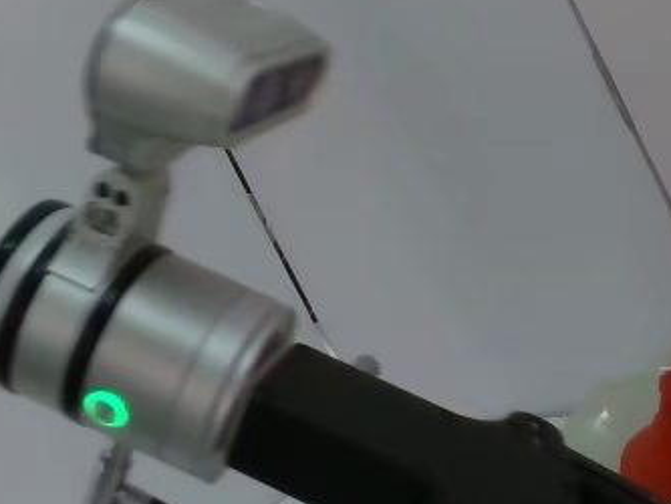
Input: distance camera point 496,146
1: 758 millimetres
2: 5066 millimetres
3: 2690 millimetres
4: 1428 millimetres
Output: 1
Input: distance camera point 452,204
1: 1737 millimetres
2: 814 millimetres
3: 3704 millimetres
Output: 2
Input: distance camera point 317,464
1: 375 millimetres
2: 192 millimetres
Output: 1
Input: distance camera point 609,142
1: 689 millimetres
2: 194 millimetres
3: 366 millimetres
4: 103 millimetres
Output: 1
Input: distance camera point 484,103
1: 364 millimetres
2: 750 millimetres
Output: 2
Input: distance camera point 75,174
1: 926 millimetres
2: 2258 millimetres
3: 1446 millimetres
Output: 1
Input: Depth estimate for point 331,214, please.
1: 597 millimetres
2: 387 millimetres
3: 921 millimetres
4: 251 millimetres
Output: 3
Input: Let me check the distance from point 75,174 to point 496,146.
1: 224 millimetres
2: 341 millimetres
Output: 2
